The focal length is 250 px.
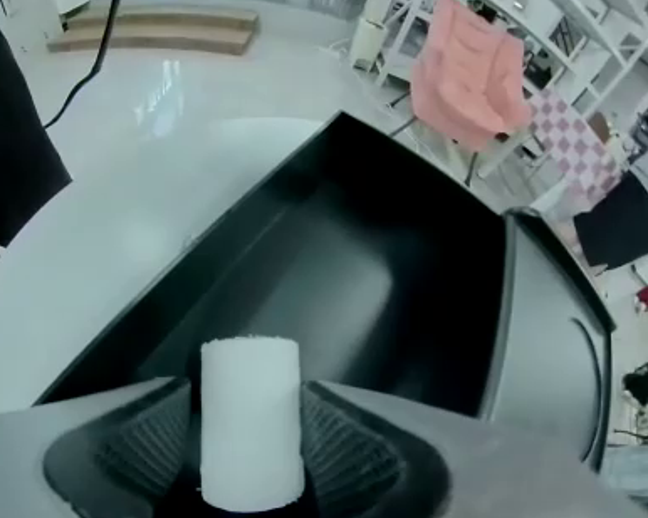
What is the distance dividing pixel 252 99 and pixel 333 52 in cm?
117.1

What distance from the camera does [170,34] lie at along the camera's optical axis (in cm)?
117.2

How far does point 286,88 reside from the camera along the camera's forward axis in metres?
1.43

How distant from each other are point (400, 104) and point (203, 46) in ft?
4.98

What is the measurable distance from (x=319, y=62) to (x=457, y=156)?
49.62 inches

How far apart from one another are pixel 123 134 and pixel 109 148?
0.11m

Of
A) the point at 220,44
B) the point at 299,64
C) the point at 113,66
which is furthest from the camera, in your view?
the point at 299,64

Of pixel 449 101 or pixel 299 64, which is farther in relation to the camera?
pixel 299 64

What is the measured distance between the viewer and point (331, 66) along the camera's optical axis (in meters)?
1.75

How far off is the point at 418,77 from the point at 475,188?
86.0 centimetres

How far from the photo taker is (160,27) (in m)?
1.16

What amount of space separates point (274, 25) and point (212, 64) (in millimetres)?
870

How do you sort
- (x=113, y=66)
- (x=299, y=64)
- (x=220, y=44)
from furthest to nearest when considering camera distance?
(x=299, y=64) > (x=220, y=44) > (x=113, y=66)

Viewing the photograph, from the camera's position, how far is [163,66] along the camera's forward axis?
1.16m

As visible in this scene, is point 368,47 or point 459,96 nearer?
point 459,96

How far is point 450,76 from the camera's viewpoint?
1.13m

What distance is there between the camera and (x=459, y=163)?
70.67 inches

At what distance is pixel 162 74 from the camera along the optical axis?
44.33 inches

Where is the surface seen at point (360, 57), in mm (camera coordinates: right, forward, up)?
(404, 1870, 1689)

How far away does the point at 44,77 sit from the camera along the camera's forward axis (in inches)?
30.29

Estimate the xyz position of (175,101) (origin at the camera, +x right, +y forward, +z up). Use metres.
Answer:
(-0.764, 1.078, 0.889)

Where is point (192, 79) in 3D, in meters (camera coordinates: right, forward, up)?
(-0.733, 1.188, 1.116)
